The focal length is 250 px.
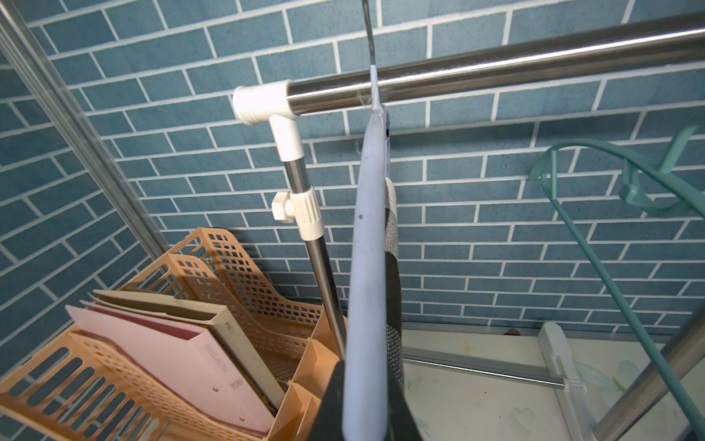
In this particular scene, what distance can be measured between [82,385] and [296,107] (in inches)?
19.71

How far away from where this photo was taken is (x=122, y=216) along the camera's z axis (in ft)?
1.746

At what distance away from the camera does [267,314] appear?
621 mm

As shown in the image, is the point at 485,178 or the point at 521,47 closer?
the point at 521,47

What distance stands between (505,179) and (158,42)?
572 mm

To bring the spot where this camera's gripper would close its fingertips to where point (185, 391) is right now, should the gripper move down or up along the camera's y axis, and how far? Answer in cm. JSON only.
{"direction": "down", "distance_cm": 16.5}

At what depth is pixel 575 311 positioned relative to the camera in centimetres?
52.0

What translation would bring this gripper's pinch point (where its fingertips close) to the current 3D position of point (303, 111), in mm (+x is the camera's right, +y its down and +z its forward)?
(-43, -139, 104)

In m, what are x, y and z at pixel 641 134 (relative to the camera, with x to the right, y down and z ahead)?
(0.392, -0.122, 0.339)

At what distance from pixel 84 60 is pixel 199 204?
0.871ft

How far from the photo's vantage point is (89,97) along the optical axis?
1.431 feet

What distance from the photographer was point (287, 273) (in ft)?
1.961

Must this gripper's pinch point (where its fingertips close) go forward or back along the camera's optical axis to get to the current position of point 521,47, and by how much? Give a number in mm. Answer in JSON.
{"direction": "forward", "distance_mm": 58}

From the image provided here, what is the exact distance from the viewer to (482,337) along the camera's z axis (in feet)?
1.784

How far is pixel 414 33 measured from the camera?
1.052 feet

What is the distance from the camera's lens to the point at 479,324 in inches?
23.10

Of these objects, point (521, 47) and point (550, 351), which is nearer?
point (521, 47)

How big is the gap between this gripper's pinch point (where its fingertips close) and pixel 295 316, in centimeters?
54.2

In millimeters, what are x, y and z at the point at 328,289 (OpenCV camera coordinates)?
(-34, 70, 307)

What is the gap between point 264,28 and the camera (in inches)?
13.53

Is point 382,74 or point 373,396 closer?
point 373,396

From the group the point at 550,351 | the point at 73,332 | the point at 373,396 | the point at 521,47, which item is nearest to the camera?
the point at 373,396

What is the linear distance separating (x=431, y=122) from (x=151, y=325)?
44.3cm

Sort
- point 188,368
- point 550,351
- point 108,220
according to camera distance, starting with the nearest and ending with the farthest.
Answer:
point 188,368 < point 550,351 < point 108,220

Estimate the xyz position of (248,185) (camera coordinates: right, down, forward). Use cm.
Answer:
(-21.0, -8.0, 48.4)

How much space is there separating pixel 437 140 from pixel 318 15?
0.230m

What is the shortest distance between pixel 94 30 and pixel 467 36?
546 mm
